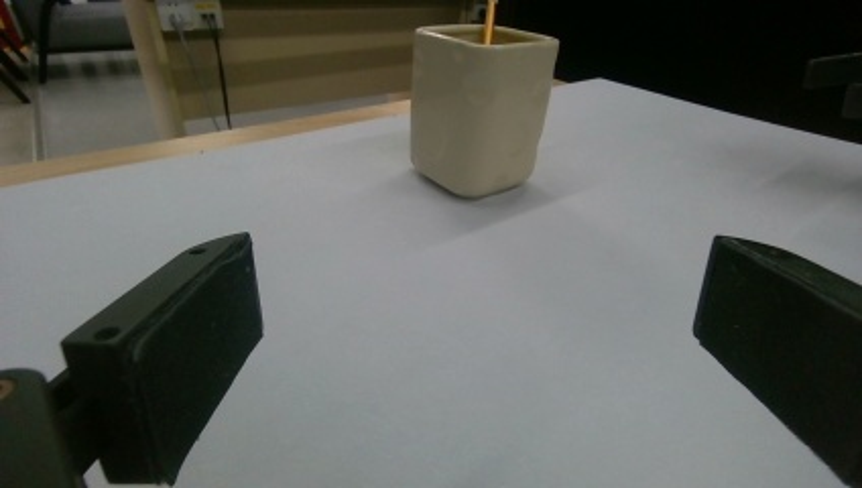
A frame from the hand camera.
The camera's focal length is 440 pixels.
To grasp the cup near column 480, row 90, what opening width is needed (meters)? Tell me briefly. Measured across, the cup near column 480, row 90 comes to 0.10 meters.
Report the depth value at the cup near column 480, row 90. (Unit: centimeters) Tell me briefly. The cup near column 480, row 90 appears at a camera distance of 28 centimeters.
